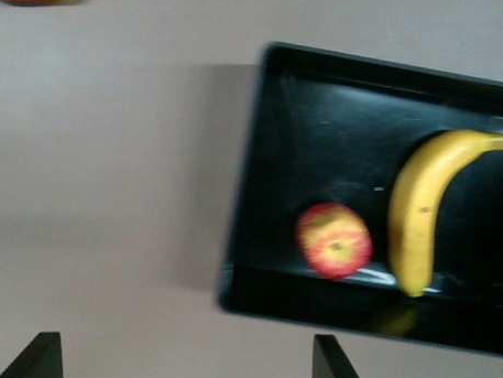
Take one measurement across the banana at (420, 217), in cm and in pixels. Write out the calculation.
True size ~ 16.1 cm
Endpoints: (391, 267), (472, 130)
Size in pixels = sqrt((472 - 391)**2 + (267 - 130)**2) = 159 px
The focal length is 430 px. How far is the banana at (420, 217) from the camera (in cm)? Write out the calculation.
Distance = focal length * true size / size in pixels = 430 * 16.1 / 159 = 43.5 cm
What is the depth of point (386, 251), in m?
0.481
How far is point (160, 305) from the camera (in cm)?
50.6
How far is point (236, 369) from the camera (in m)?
0.524
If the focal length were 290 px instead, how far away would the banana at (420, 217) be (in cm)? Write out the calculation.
Distance = focal length * true size / size in pixels = 290 * 16.1 / 159 = 29.4 cm
